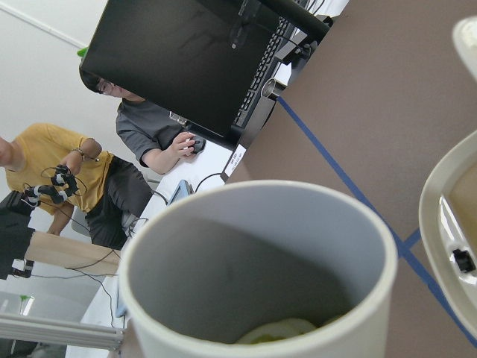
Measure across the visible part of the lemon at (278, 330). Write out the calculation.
Real size ≈ 3.3 cm
Edges: (237, 341), (310, 322)
Apparent size = √((310 − 237)² + (341 − 322)²) = 75 px
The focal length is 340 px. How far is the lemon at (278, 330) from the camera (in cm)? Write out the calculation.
Depth = focal length × real size ÷ apparent size = 340 × 3.3 ÷ 75 = 15.0 cm
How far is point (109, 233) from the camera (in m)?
1.998
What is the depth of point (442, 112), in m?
0.378
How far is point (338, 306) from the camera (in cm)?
13.3
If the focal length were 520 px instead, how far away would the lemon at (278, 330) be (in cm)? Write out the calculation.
Depth = focal length × real size ÷ apparent size = 520 × 3.3 ÷ 75 = 22.9 cm
